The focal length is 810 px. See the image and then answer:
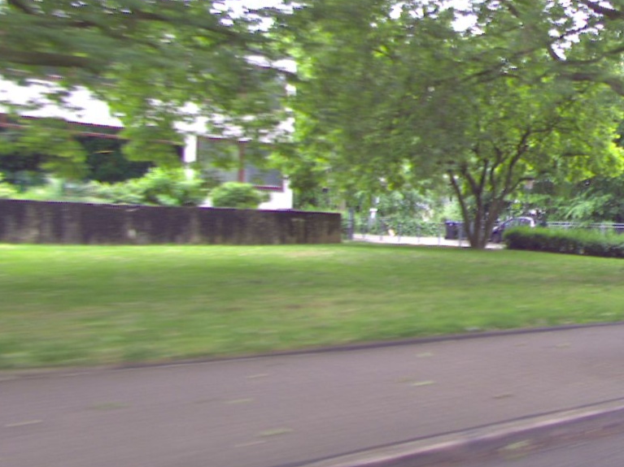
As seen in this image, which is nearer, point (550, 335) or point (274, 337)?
point (274, 337)

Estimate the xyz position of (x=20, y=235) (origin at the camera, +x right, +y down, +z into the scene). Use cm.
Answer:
(-815, 5, 2528)

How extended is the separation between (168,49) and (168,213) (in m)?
17.4

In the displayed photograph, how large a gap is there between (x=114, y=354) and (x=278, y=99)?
1092 centimetres

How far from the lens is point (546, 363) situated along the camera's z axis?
7.77 meters

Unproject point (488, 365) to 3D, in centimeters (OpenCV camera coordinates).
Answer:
(171, 124, 770)

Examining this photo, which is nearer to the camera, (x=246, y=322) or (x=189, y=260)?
(x=246, y=322)

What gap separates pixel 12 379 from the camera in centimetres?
685

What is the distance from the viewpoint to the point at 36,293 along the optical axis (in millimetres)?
12131

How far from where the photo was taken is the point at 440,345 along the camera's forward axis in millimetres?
8794

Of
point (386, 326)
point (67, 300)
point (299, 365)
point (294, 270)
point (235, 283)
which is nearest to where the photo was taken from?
point (299, 365)

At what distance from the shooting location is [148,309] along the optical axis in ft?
33.7

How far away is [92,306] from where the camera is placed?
10.6 m

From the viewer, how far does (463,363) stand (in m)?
7.84

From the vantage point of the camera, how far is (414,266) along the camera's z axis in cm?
1861

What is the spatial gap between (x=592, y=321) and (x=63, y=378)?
22.0 feet

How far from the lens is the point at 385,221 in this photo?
180 feet

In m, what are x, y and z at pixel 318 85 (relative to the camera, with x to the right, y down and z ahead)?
(0.18, -2.84, 16.41)

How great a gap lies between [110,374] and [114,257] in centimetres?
1228

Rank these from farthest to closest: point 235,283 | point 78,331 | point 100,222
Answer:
1. point 100,222
2. point 235,283
3. point 78,331

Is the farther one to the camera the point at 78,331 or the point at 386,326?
the point at 386,326

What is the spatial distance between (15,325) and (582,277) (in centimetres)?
1126

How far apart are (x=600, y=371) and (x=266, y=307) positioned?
4.56 metres
